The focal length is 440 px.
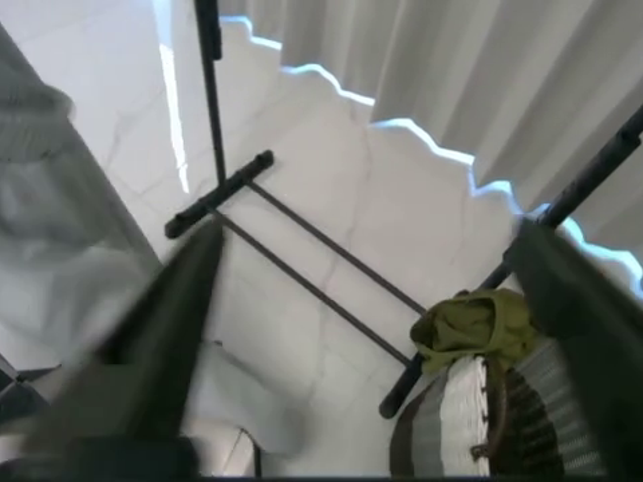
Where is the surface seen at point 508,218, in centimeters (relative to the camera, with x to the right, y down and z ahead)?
(60.6, -7.2, 138.9)

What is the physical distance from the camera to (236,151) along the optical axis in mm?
1407

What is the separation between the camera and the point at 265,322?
110.8cm

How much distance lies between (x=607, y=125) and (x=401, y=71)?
2.036ft

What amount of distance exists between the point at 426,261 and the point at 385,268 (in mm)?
131

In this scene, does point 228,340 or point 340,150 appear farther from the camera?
point 340,150

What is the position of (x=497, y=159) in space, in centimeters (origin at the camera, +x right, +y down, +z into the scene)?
(54.5, -25.1, 132.6)

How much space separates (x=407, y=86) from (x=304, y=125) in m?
0.369

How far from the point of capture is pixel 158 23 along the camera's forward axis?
5.509 ft

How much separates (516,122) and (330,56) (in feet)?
2.357

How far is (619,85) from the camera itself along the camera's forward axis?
100.5 centimetres

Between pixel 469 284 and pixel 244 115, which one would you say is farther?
pixel 244 115

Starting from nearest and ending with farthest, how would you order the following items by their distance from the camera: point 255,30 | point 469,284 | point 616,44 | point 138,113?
point 616,44 < point 469,284 < point 138,113 < point 255,30

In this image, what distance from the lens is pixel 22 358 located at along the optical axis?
3.316ft

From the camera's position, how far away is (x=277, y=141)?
1.455 m

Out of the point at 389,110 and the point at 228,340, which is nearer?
the point at 228,340

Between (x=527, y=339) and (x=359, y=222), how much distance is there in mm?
762

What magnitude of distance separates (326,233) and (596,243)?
855mm

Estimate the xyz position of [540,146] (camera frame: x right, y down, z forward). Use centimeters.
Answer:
(63.9, -27.6, 124.4)

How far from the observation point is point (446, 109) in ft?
4.578

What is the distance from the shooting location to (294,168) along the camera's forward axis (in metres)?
1.397

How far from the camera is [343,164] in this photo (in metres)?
1.430

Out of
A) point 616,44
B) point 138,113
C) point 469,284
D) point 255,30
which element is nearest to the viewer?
point 616,44
